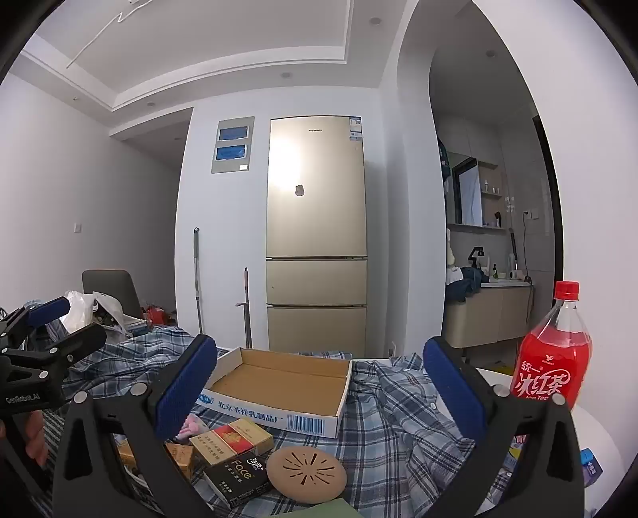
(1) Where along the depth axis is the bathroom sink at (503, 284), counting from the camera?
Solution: 127 centimeters.
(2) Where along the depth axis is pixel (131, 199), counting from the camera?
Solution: 244 centimeters.
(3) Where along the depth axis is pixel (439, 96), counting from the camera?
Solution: 151 centimeters.
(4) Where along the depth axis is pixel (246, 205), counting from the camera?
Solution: 177 centimeters.
